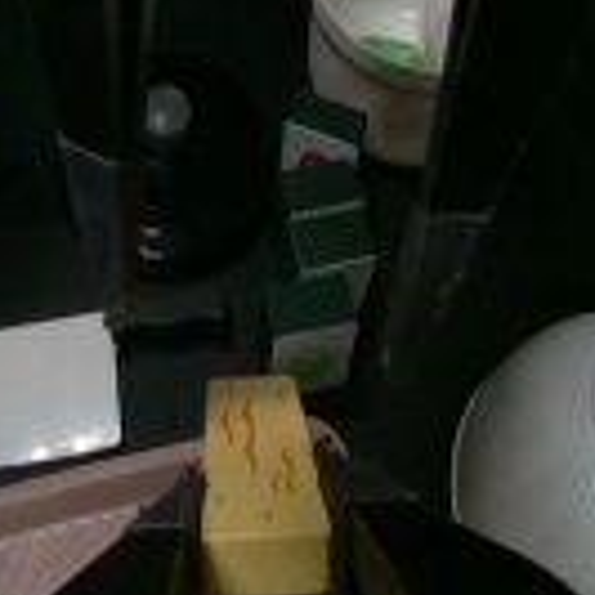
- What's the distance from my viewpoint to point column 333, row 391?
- Point column 333, row 391 is at a depth of 33.3 cm.
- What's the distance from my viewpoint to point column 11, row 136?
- Point column 11, row 136 is at a depth of 38.1 cm.
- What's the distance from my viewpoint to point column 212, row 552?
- Point column 212, row 552 is at a depth of 12.0 cm.
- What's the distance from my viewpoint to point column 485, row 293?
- Point column 485, row 293 is at a depth of 37.1 cm.
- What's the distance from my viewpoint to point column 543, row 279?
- Point column 543, row 279 is at a depth of 38.0 cm.
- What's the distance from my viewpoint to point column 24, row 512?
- Point column 24, row 512 is at a depth of 27.8 cm.
